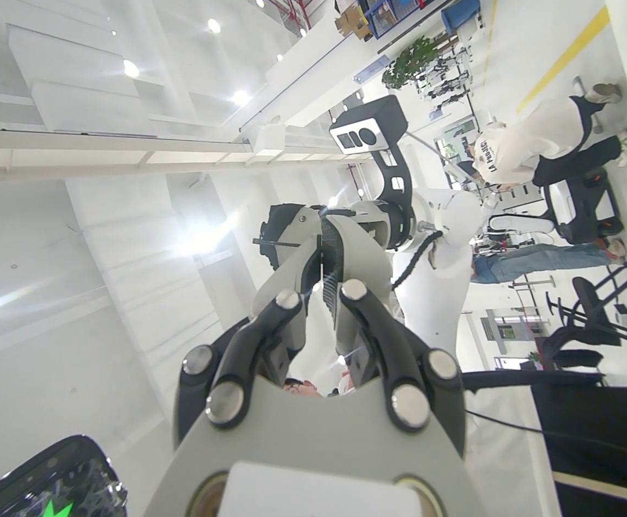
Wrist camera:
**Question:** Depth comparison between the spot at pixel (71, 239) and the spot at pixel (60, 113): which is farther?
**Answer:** the spot at pixel (71, 239)

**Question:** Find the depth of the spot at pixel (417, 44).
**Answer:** 13.1 feet

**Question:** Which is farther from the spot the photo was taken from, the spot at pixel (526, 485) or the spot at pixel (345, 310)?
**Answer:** the spot at pixel (526, 485)

